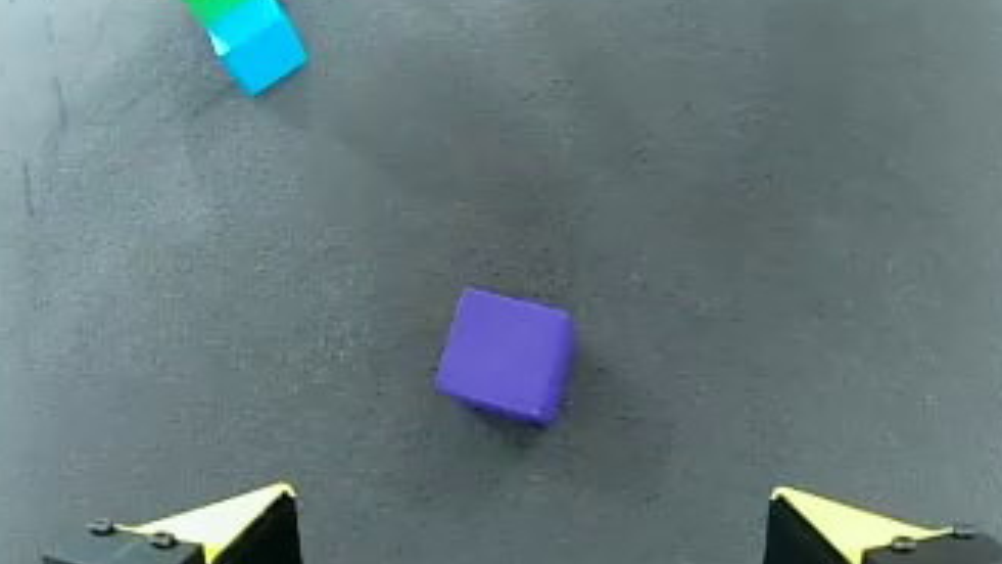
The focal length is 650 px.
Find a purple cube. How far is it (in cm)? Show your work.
Pixel: (510, 347)
Opposite edges: (449, 339), (564, 371)
Span in pixels = sqrt((564 - 449)^2 + (371 - 339)^2) = 119 px
Actual span: about 3.3 cm
Distance from the camera = focal length * actual span / span in pixels = 650 * 3.3 / 119 = 18.0 cm
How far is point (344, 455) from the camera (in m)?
0.197
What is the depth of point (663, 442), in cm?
18.8
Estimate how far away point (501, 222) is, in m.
0.219
